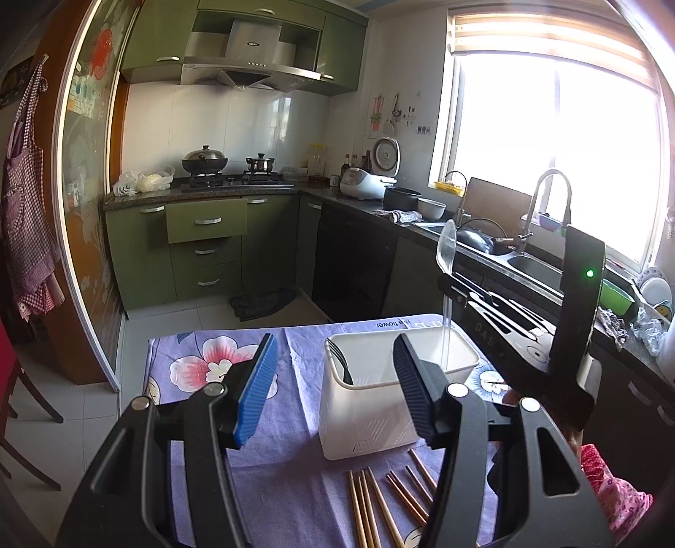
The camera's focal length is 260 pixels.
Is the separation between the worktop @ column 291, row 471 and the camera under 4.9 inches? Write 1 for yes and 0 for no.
0
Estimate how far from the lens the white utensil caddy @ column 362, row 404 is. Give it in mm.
Depth: 194 millimeters.
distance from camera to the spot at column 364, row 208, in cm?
That's 126 centimeters.
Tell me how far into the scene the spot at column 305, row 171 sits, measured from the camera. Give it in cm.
Roughly 213 centimeters from the viewpoint.
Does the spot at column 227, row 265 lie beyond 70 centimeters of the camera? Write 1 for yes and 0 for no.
1
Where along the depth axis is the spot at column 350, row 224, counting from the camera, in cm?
The depth is 130 centimeters.
